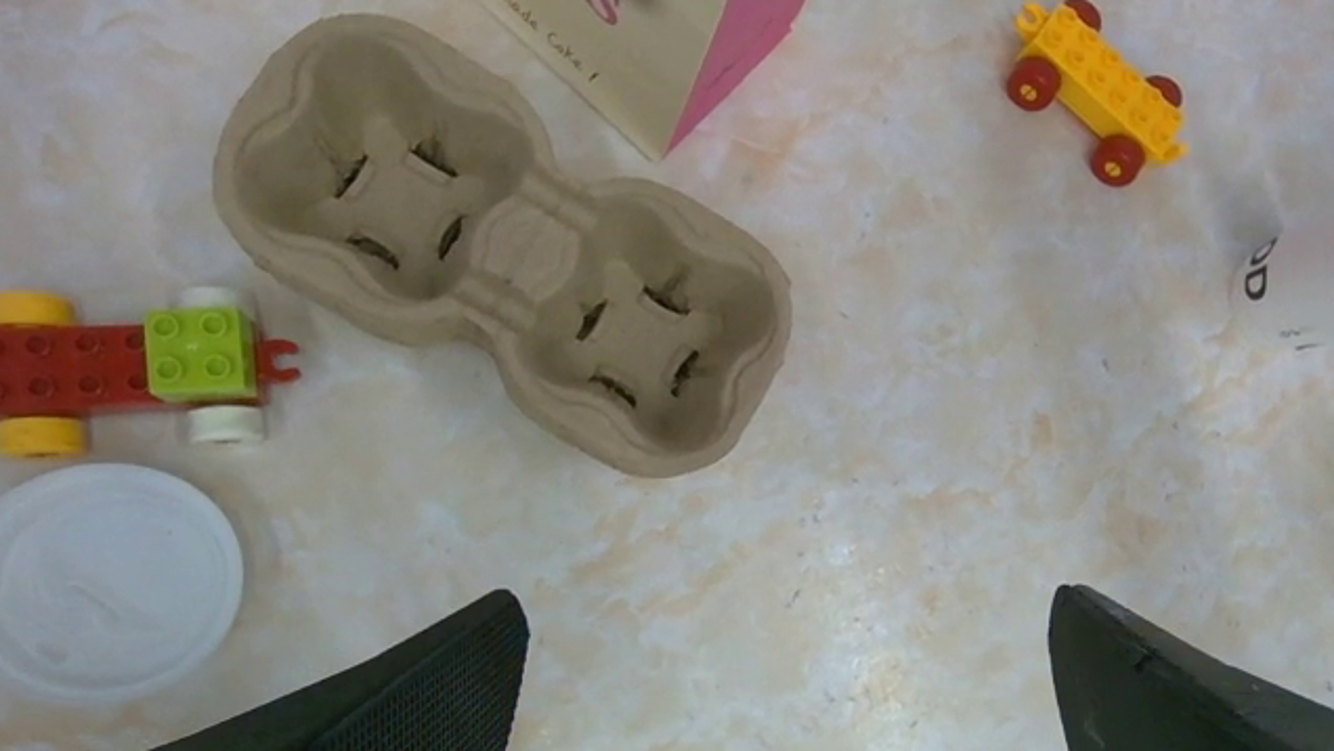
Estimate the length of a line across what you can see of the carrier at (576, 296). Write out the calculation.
Physical size: about 21.3 cm
Edges: (248, 91), (756, 409)
Size in pixels = sqrt((756 - 248)^2 + (409 - 91)^2) = 599 px
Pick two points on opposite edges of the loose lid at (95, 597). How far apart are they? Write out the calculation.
Physical size: about 9.1 cm
Edges: (95, 464), (95, 701)
Size in pixels = 701 - 464 = 237 px
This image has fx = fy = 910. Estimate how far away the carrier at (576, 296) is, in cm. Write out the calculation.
Distance = focal length * physical size / size in pixels = 910 * 21.3 / 599 = 32.4 cm
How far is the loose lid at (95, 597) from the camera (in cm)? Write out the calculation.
Distance = focal length * physical size / size in pixels = 910 * 9.1 / 237 = 34.9 cm
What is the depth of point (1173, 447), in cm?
51.6
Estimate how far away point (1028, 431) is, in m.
0.491
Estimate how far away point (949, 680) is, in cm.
46.4
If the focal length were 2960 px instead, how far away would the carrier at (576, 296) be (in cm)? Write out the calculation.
Distance = focal length * physical size / size in pixels = 2960 * 21.3 / 599 = 105.3 cm
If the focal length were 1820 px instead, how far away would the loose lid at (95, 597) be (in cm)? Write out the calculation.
Distance = focal length * physical size / size in pixels = 1820 * 9.1 / 237 = 69.9 cm
